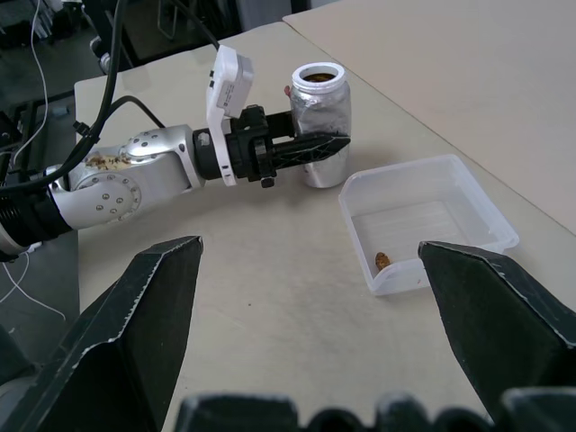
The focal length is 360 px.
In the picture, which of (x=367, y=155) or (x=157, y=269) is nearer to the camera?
(x=157, y=269)

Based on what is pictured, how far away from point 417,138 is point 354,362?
0.24 meters

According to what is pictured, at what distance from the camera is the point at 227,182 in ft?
1.01

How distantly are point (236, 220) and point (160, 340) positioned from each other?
24.9 centimetres

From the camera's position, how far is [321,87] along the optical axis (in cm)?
28.3

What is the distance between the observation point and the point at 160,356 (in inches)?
2.74

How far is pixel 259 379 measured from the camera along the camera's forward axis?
0.23 meters

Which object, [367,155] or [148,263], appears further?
[367,155]

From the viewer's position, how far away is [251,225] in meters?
0.31

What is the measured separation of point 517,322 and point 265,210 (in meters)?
0.27

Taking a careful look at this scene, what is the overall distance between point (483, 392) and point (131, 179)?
282 millimetres

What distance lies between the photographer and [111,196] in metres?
0.29

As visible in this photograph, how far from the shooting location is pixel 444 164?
0.31m

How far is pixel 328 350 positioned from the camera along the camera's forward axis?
236 mm

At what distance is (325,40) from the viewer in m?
0.56

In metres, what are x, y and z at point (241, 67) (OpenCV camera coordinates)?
(-0.032, -0.113, 0.269)

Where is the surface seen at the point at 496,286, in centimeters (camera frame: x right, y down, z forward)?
(4.2, 1.4, 7.0)

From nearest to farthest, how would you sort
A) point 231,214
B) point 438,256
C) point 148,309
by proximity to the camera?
point 148,309 → point 438,256 → point 231,214

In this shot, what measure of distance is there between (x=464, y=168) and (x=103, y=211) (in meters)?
0.31

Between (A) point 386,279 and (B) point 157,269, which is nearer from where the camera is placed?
(B) point 157,269

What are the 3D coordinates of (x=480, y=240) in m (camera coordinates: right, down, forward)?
(0.150, 0.019, 0.271)

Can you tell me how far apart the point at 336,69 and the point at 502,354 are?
0.27 metres

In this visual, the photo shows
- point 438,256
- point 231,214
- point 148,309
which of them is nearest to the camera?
point 148,309
